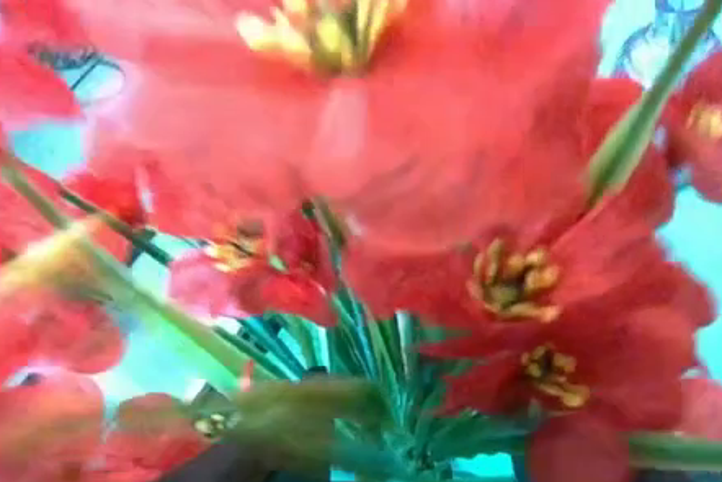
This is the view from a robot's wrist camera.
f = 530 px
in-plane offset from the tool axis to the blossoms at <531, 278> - 1.3 cm to the right / 3.2 cm up.
